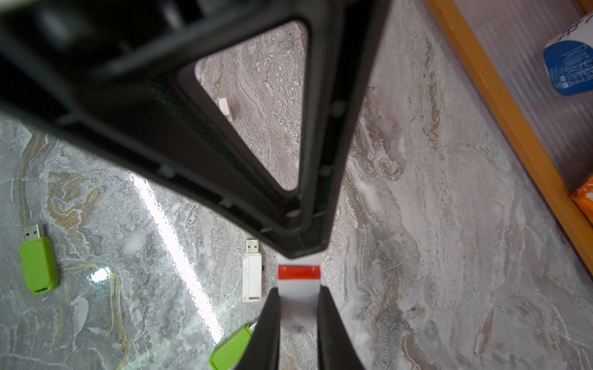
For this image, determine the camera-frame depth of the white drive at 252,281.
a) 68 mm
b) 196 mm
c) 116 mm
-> b
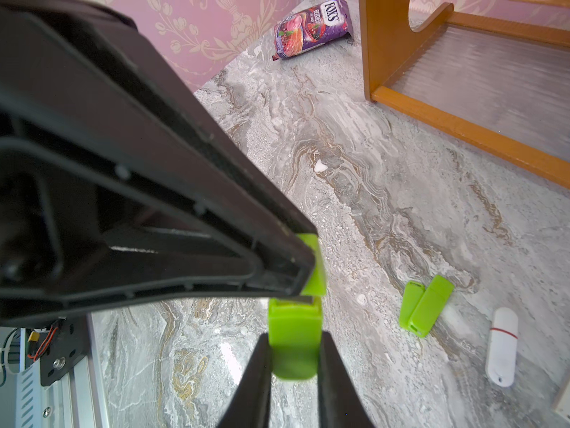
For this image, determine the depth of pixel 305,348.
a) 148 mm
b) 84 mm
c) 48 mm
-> b
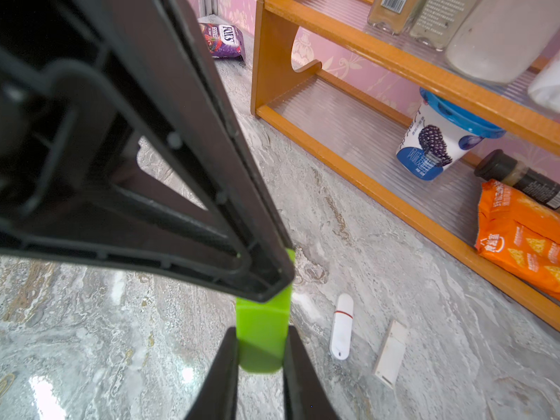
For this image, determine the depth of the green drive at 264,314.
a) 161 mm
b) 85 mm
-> b
